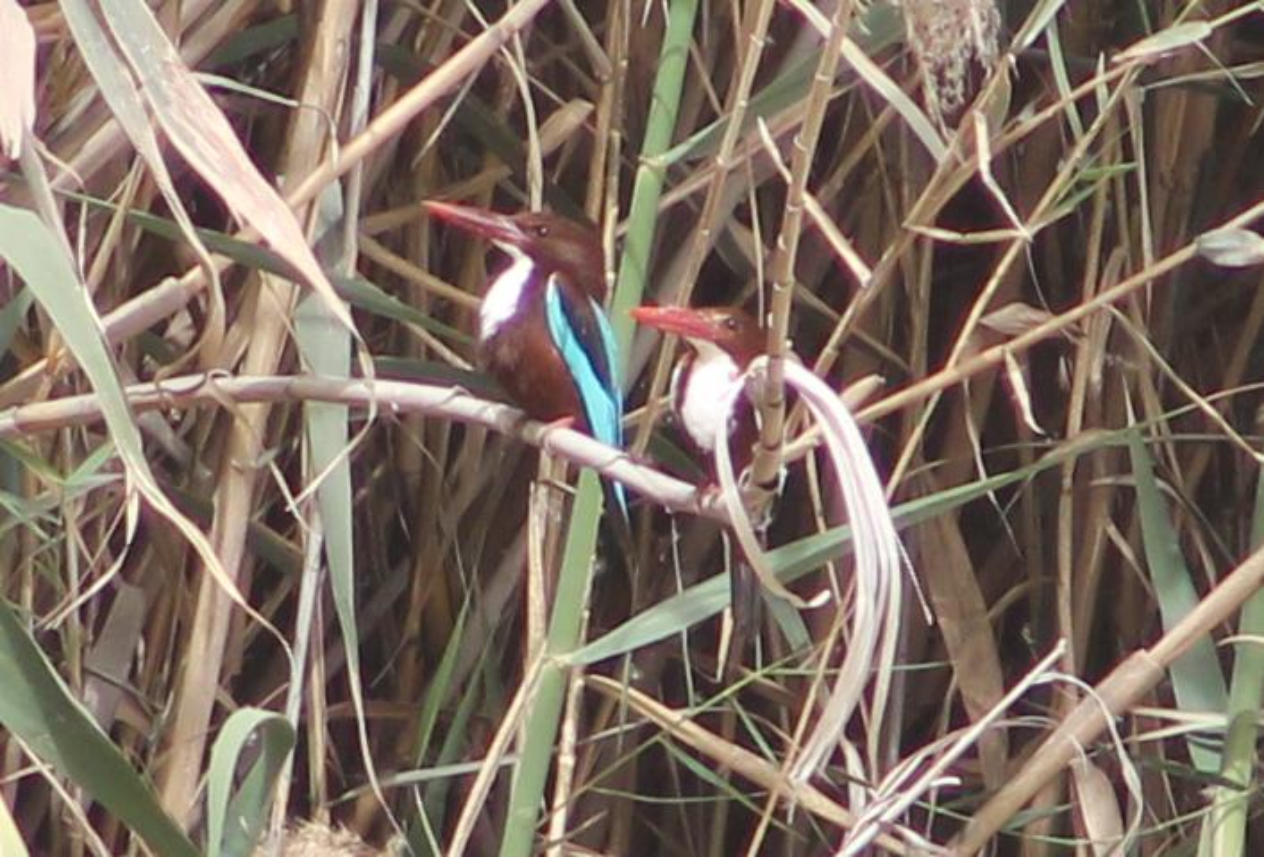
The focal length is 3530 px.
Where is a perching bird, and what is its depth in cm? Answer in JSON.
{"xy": [710, 410], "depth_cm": 194.6}
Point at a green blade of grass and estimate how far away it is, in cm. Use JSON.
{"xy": [1175, 603], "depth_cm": 188.1}
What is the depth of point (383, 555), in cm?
210.7
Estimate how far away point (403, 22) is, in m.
2.04
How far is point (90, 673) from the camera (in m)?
1.93
